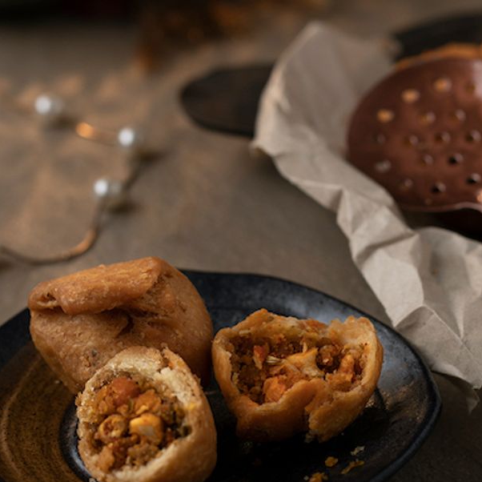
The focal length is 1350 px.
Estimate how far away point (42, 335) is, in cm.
42.8
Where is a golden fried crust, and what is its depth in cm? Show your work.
Location: (118, 318)
Opposite edges: (31, 324), (206, 311)
Apparent span = √((206 − 31)² + (324 − 311)²) = 175 px
Physical span ≈ 5.5 cm
Distance = focal length × physical span ÷ apparent span = 1350 × 5.5 ÷ 175 = 42.4 cm
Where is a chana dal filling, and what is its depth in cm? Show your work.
Location: (291, 362)
Opposite edges: (231, 363), (361, 360)
Apparent span = √((361 − 231)² + (363 − 360)²) = 130 px
Physical span ≈ 4.1 cm
Distance = focal length × physical span ÷ apparent span = 1350 × 4.1 ÷ 130 = 42.6 cm
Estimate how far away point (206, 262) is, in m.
0.555
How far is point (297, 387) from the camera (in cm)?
40.6
